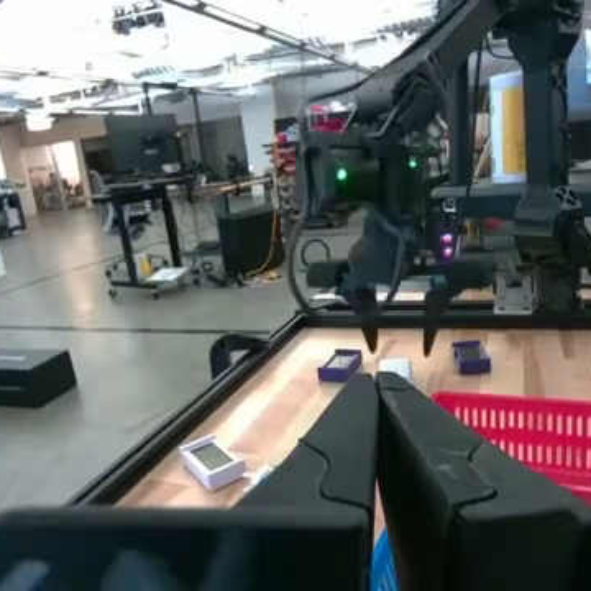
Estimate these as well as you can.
In this wrist-cam shot, is the white charger block at (217, 468) on the left or the right side of the fingers? Answer in JSON.
Answer: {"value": "left"}
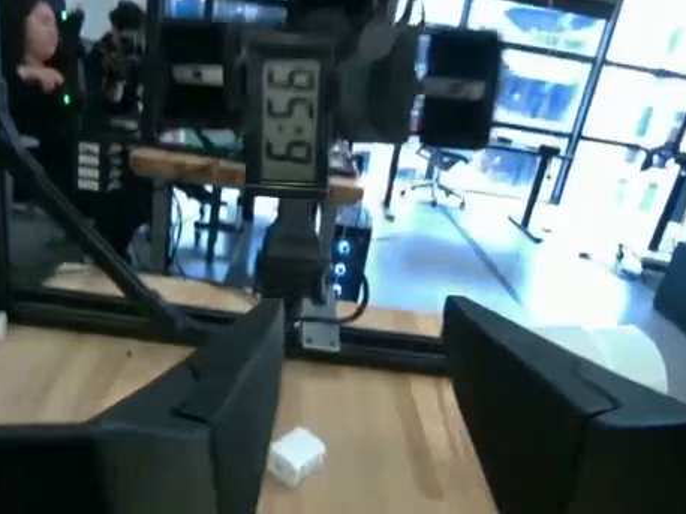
In this wrist-cam shot, is the small white cube on the left or the right side of the fingers? Answer in JSON.
Answer: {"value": "left"}
